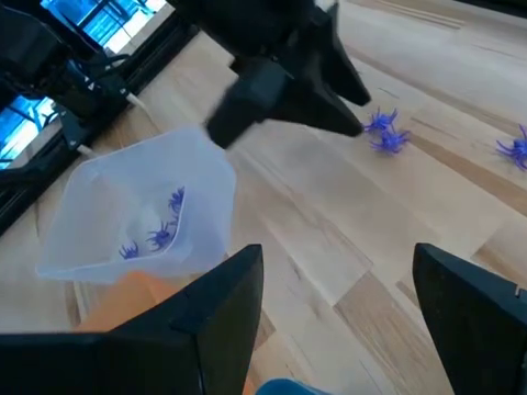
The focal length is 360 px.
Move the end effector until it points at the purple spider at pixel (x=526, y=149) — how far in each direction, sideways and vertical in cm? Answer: right by 13.8 centimetres and up by 0.0 centimetres
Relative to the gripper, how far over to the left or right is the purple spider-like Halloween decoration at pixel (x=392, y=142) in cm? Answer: right by 5.8 centimetres
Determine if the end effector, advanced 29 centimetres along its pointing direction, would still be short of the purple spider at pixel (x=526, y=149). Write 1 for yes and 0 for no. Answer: 0
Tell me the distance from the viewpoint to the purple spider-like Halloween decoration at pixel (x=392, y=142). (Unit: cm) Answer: 29.7 centimetres
